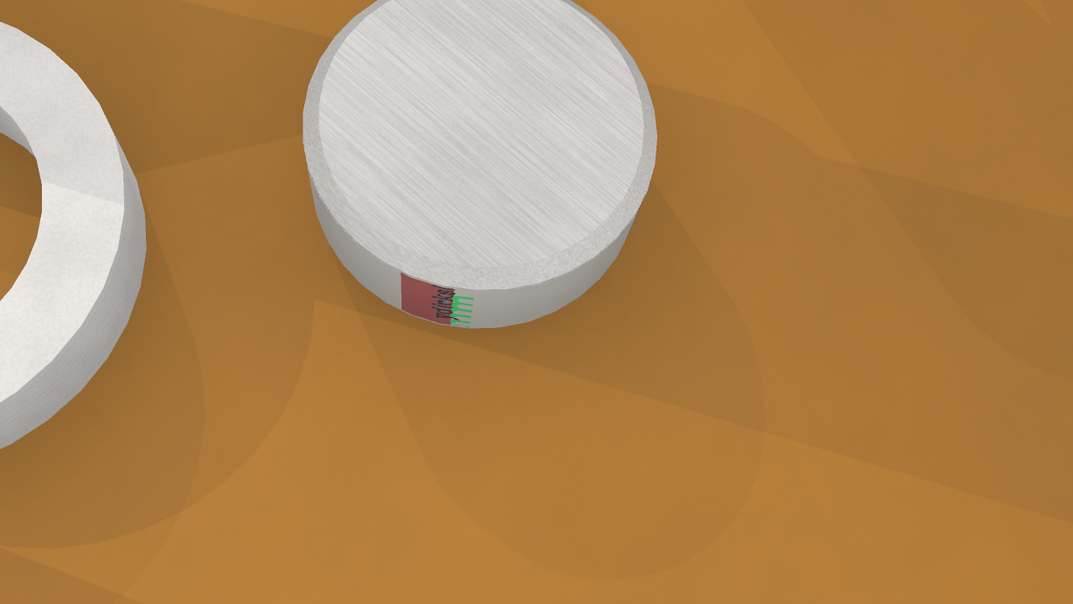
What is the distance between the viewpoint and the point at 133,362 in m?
0.281

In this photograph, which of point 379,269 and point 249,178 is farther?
point 249,178

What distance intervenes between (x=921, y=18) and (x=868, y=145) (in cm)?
4.8

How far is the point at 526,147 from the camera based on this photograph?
0.894ft

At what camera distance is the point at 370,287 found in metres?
0.286

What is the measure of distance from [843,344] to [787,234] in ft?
0.108

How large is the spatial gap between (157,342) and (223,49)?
0.084 metres

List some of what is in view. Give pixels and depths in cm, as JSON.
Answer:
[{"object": "can", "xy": [478, 154], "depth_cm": 27.1}]

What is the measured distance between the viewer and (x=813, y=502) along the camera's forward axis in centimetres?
28.6

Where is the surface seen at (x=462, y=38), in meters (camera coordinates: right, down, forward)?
(-0.018, -0.064, 0.281)

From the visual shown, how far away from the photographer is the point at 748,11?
0.335 m

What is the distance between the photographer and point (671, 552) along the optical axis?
278 mm

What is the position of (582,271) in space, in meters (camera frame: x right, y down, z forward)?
(0.011, -0.007, 0.273)

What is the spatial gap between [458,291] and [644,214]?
67 millimetres

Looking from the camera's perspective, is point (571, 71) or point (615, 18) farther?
point (615, 18)

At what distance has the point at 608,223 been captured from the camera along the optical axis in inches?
10.58

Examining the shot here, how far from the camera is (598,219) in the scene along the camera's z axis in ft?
0.879
